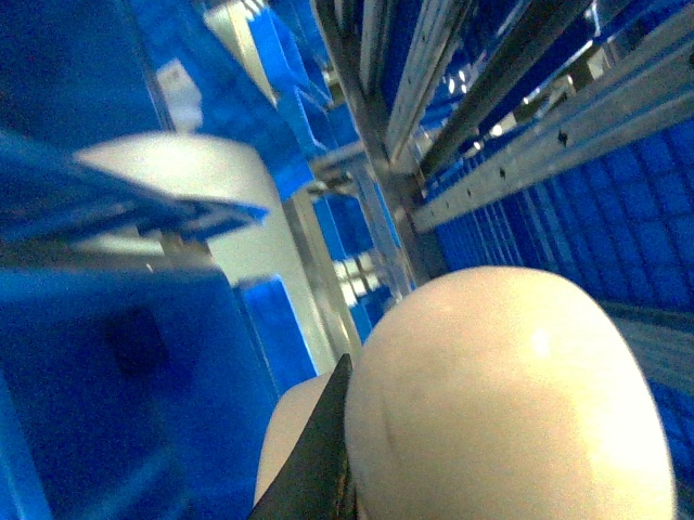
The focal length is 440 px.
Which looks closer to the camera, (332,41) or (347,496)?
(347,496)

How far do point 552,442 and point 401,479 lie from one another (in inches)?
0.97

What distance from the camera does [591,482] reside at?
0.215 feet

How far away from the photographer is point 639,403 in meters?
0.071

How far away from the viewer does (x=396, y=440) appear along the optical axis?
0.073m

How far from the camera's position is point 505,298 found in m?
0.078

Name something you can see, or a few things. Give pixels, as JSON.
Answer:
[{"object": "crate", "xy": [125, 379]}]

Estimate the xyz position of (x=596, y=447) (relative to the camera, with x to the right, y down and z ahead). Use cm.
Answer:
(3.7, 2.8, 6.7)

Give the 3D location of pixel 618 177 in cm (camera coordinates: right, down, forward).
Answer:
(19.1, -6.8, 31.5)

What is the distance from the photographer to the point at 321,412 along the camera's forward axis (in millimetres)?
87

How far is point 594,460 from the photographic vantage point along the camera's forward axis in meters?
0.066

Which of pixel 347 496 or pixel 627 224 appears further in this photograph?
pixel 627 224

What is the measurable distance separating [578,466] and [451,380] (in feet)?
0.073

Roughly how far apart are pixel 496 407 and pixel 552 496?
0.049 ft

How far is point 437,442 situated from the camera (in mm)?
70

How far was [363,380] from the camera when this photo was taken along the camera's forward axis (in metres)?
0.081

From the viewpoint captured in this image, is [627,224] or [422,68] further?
[422,68]
